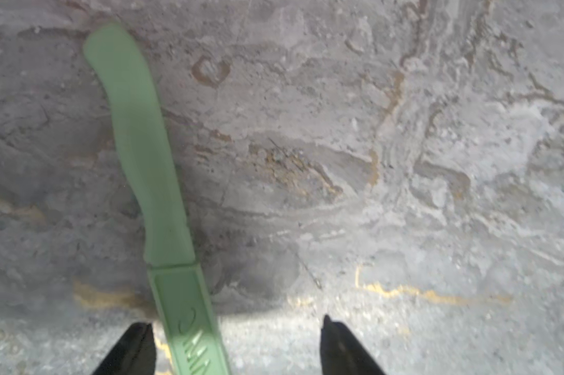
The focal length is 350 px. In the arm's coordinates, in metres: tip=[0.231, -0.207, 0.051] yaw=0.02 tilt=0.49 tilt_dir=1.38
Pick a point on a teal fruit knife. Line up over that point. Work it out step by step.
Teal fruit knife: pixel (113, 55)
Where the gripper would land: (227, 283)
Offset right in the picture ≈ -0.042 m
Offset up in the picture ≈ 0.084 m
Picture right, in the arm's axes = (cos(yaw), sin(yaw)) = (cos(0.02), sin(0.02)) = (1.000, 0.020)
Picture up, in the arm's axes = (-sin(yaw), cos(yaw)) = (-0.020, 1.000)
Move = offset right × picture right + offset up × picture up = -0.042 × (1.000, 0.020) + 0.084 × (-0.020, 1.000) = (-0.044, 0.083) m
Target = tip + move = (0.231, -0.207) + (-0.044, 0.083) = (0.187, -0.124) m
Length of the move = √((-0.044)² + 0.083²) = 0.094 m
Lined up already (within 0.02 m)? 0.094 ≥ 0.02, so no
